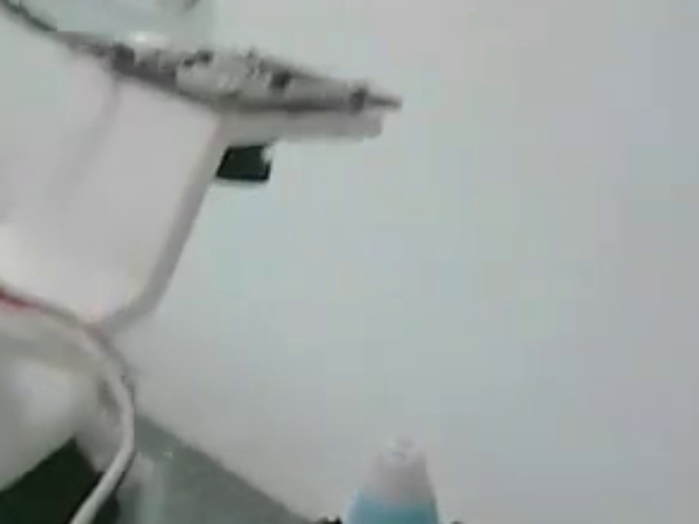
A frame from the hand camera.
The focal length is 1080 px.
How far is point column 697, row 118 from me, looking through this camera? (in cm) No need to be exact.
42 cm
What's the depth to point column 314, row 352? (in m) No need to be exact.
0.55 m
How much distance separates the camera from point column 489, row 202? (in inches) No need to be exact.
19 in
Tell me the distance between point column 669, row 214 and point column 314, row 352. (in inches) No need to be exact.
8 in
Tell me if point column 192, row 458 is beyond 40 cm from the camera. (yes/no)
yes
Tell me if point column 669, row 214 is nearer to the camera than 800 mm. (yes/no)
yes
